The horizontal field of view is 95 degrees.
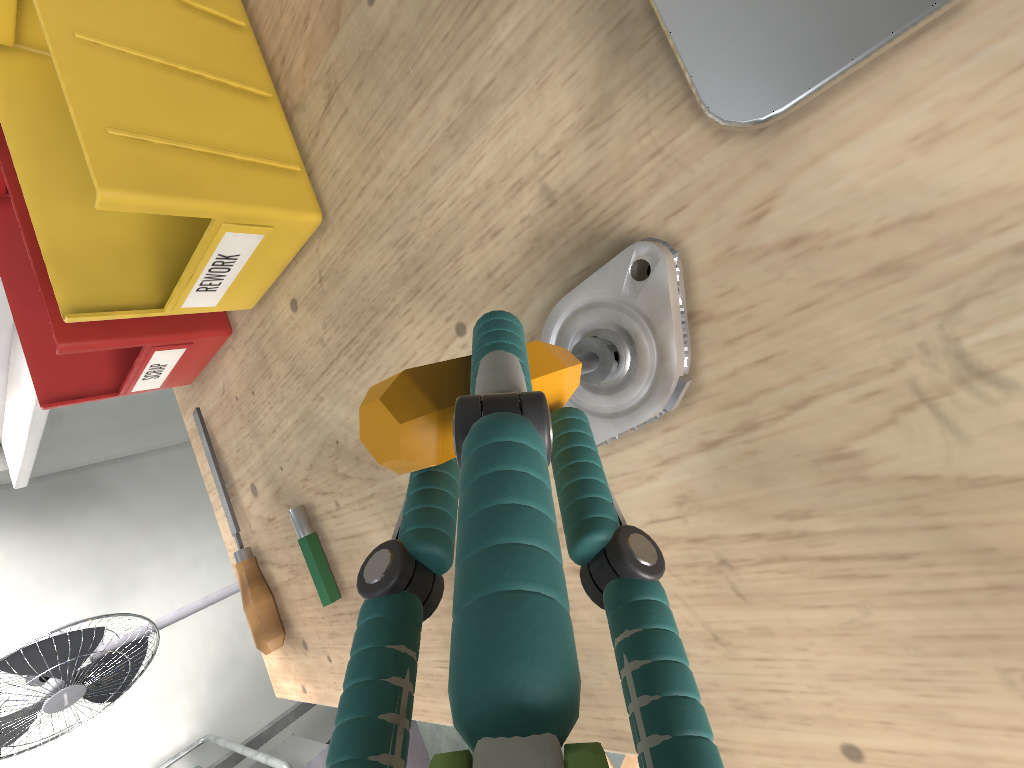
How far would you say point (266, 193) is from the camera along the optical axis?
0.988 feet

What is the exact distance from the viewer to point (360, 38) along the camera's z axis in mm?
280

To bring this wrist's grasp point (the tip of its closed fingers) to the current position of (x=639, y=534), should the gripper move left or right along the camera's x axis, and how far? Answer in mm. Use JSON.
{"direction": "right", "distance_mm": 32}

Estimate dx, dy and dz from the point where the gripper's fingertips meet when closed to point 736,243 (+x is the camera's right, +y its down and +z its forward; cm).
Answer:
(8.7, -6.4, 4.5)

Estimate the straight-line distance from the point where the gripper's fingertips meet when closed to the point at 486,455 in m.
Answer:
0.064

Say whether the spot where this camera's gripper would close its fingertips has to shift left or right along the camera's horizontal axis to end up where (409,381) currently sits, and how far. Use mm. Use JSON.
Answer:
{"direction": "left", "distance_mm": 21}

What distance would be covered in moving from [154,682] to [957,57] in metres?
2.333

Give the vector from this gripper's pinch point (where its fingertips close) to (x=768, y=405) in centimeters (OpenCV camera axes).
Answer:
(10.0, -0.3, 4.7)

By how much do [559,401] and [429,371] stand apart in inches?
2.06

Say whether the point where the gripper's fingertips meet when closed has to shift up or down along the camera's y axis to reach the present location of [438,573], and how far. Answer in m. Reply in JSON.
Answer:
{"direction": "down", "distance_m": 0.034}

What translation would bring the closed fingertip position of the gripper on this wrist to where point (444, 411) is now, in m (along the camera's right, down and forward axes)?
(-0.013, -0.005, -0.026)

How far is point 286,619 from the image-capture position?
1.602 ft

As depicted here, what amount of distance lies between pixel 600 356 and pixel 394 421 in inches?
4.21

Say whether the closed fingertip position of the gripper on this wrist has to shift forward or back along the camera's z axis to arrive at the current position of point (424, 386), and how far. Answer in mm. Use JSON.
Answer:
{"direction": "back", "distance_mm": 24}

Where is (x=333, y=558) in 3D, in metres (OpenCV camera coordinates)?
(-0.154, 0.150, 0.406)

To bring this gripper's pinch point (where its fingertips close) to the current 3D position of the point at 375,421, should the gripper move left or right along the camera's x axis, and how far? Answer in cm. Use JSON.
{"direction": "left", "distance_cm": 2.9}

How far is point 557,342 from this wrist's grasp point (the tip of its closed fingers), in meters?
0.088

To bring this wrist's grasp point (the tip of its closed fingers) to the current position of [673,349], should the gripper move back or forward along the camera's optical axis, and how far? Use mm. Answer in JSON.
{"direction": "forward", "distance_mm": 48}

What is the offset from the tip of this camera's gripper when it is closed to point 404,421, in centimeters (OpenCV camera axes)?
(-2.1, -0.3, -3.0)

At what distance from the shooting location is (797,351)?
0.171 meters
